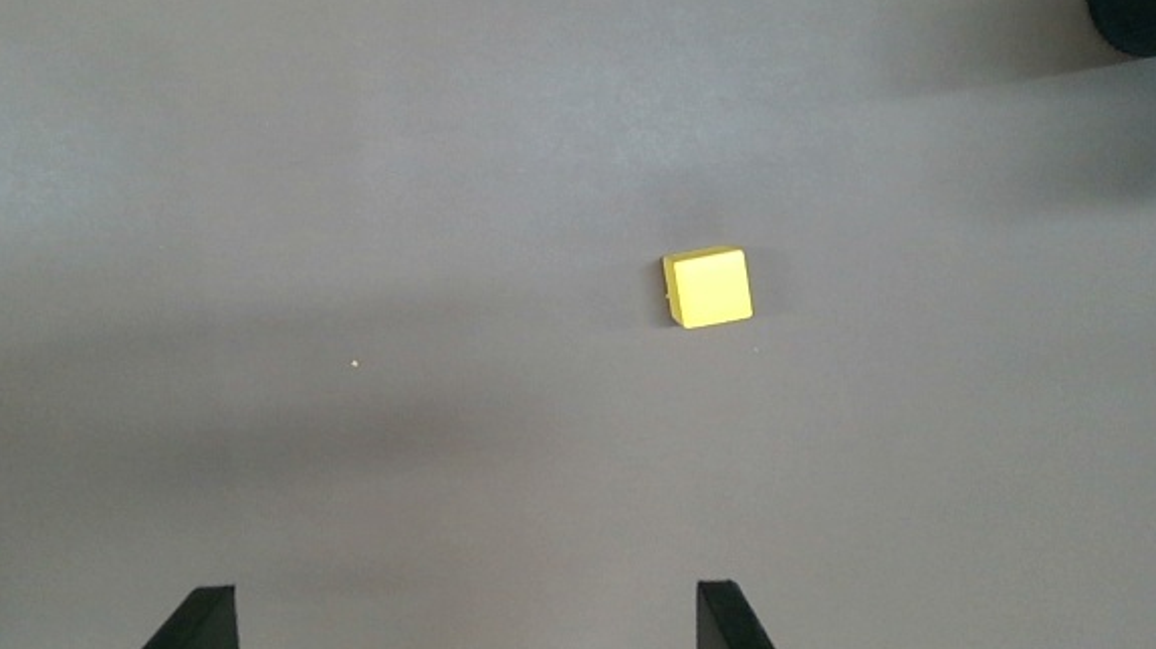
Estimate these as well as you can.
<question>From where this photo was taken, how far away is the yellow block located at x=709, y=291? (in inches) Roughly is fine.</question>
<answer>Somewhere near 22 inches.</answer>
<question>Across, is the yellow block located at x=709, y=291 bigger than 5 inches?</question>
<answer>no</answer>
